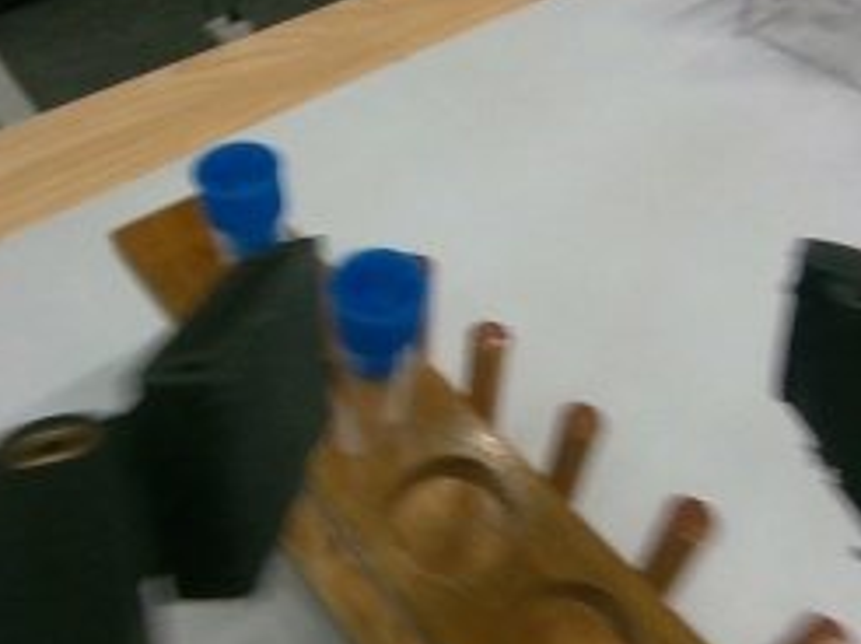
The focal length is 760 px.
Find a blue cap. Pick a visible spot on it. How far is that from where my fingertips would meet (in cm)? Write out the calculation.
Where the fingertips would meet: pixel (556, 311), depth ~ 11.2 cm
Blue cap: pixel (236, 173), depth ~ 14.1 cm
Forward = object depth - fingertip depth = 14.1 - 11.2 = 2.9 cm
Right of the fingertips ~ -5.7 cm
Down from the fingertips ~ -2.4 cm
Straight-line distance = sqrt(forward**2 + right**2 + down**2) = sqrt(2.9**2 + (-5.7)**2 + (-2.4)**2) = 6.8 cm
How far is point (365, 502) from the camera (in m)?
0.136
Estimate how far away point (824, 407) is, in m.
0.088
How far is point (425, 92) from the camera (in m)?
0.367
